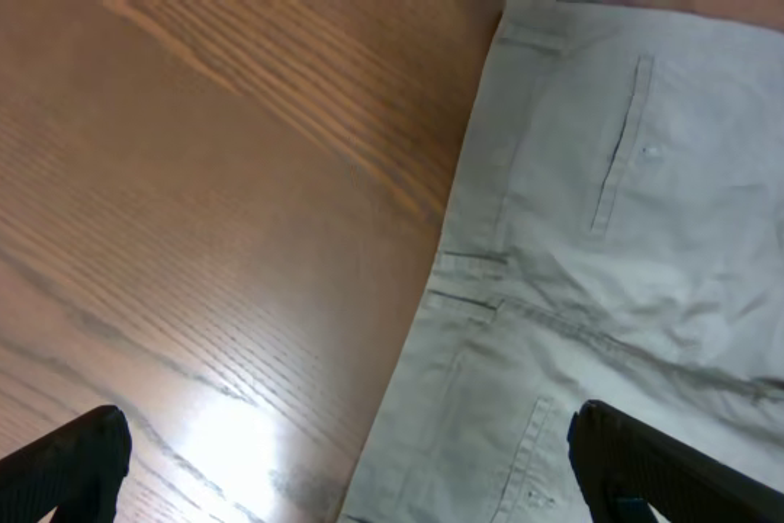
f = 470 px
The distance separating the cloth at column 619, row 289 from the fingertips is 32.5 cm.
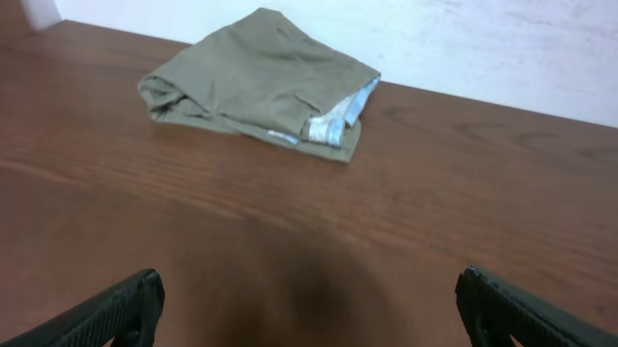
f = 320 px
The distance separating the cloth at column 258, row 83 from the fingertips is 38.2 cm.
